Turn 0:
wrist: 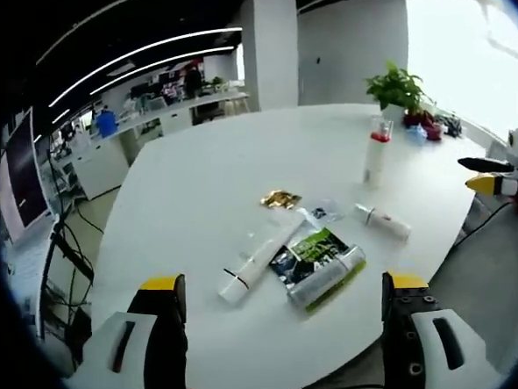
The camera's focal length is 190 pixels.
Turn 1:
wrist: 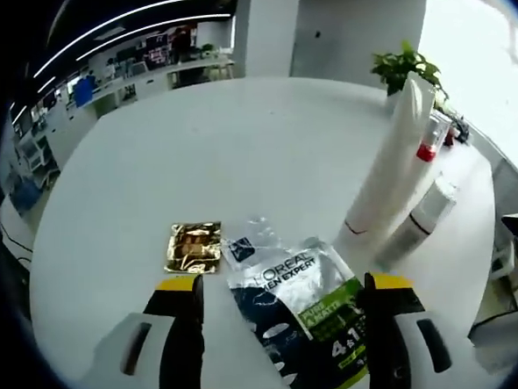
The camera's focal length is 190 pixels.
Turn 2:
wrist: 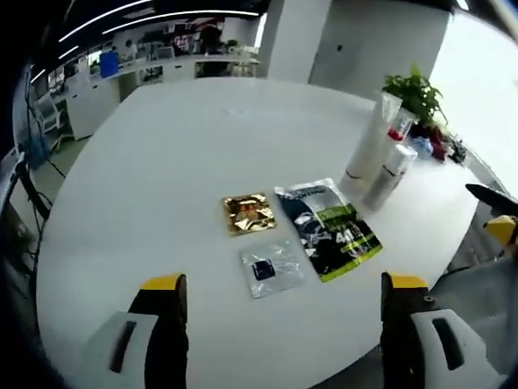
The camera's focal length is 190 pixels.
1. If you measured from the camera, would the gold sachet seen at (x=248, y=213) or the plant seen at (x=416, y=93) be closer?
The gold sachet.
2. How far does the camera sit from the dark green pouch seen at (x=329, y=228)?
24.7 centimetres.
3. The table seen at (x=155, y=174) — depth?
29.0 centimetres.
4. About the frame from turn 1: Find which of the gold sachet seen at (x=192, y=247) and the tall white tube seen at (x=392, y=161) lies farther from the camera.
The gold sachet.
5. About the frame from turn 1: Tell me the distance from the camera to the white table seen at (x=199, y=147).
33.9 centimetres.
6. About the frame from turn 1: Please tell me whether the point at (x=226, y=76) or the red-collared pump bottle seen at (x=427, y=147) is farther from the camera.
The point at (x=226, y=76).
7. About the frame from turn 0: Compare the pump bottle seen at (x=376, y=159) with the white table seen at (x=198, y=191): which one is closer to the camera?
The pump bottle.
